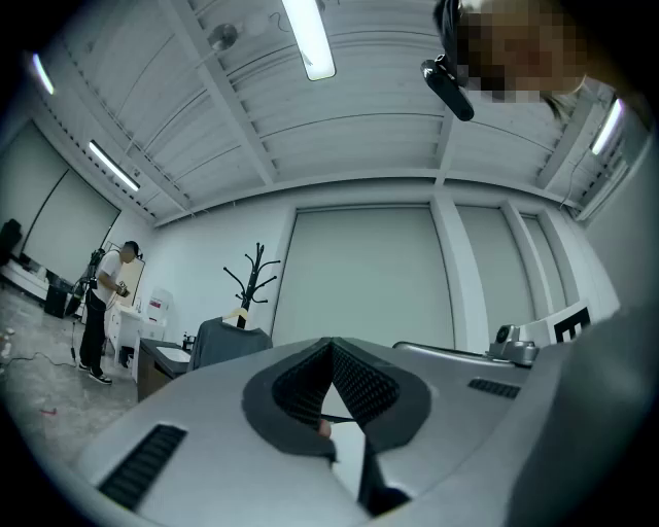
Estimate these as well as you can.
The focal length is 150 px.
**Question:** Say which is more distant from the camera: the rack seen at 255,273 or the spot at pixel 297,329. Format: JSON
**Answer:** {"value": "spot at pixel 297,329"}

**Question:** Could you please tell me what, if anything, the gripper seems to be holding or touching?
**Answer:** Something flat and white, possibly paper

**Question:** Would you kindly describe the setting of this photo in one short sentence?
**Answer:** It is an indoor room with white walls, a beamed ceiling and a grey floor.

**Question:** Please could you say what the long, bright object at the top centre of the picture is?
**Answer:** A ceiling light

